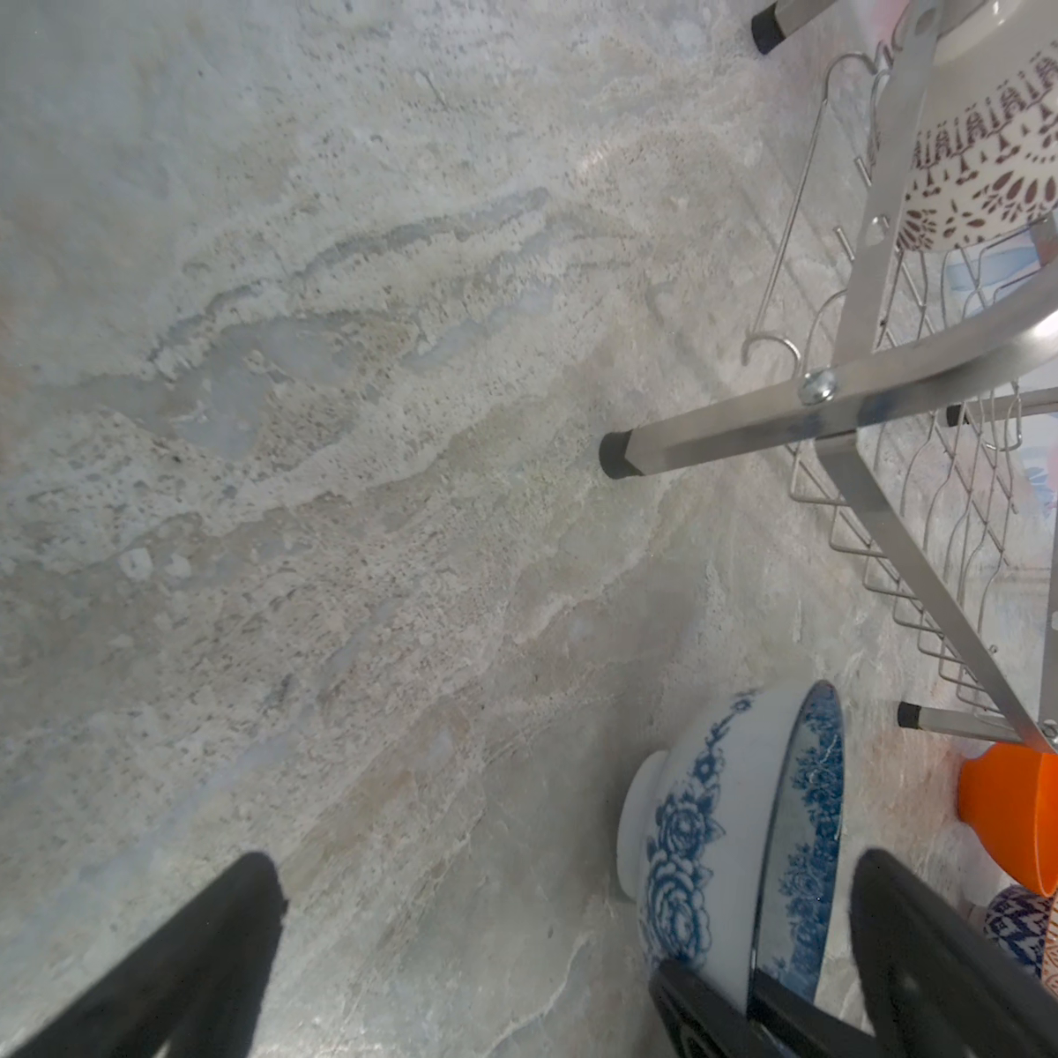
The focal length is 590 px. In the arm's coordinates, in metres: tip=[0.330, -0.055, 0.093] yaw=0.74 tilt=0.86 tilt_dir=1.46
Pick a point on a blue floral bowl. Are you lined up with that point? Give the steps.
Blue floral bowl: at (730, 813)
Where the gripper would land if it went straight down: (365, 759)
Offset right in the image ≈ 0.079 m
Offset up in the image ≈ -0.016 m
Image right, in the arm's axes = (cos(yaw), sin(yaw)) = (cos(0.74), sin(0.74)) = (0.738, 0.674)
Image up, in the arm's axes = (-sin(yaw), cos(yaw)) = (-0.674, 0.738)
Move = offset right * image right + offset up * image up = 0.079 * (0.738, 0.674) + (-0.016) * (-0.674, 0.738) = (0.069, 0.041) m
New position = tip + move = (0.330, -0.055) + (0.069, 0.041) = (0.399, -0.014) m
Distance to move = sqrt(0.069^2 + 0.041^2) = 0.080 m
Lined up (within 0.02 m)? 0.080 >= 0.02, so no
